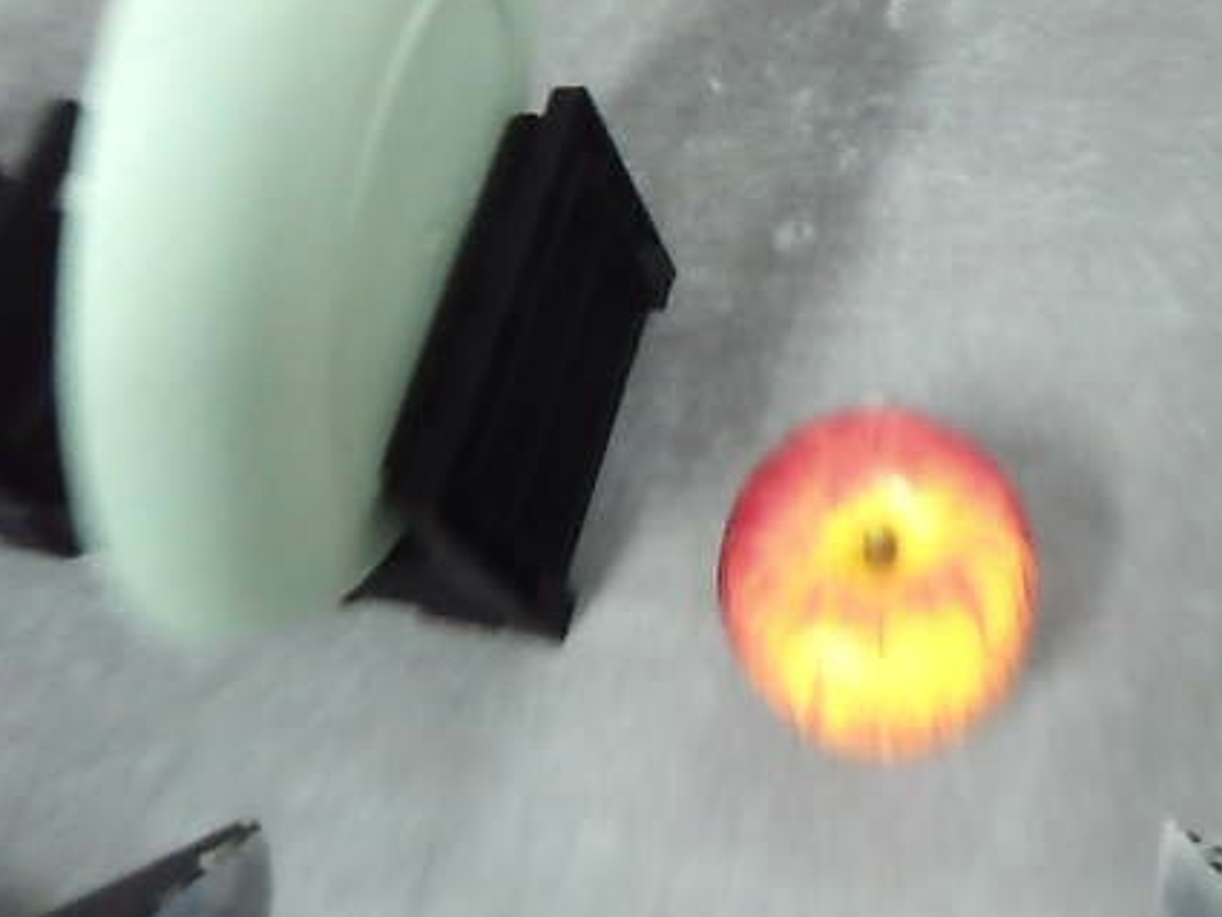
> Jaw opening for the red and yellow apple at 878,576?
about 7.2 centimetres
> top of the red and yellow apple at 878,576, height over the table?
about 6.2 centimetres
